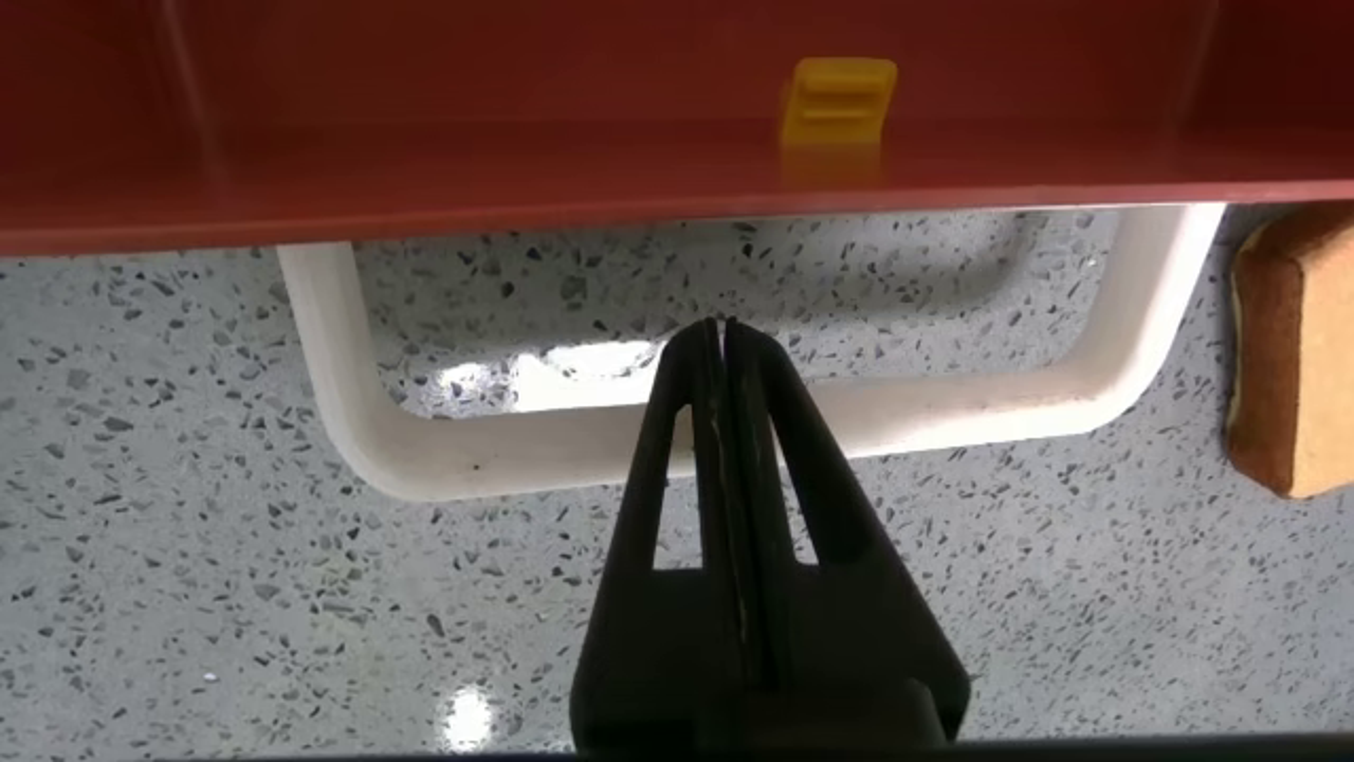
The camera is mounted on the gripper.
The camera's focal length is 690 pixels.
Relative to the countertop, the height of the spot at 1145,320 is 3.3 cm.
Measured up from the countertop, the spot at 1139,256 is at 2.8 cm.
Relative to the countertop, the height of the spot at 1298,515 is 0.0 cm.
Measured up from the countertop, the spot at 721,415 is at 5.2 cm.
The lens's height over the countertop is 13.4 cm.
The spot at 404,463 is 2.4 cm above the countertop.
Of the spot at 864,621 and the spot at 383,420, the spot at 864,621 is higher.
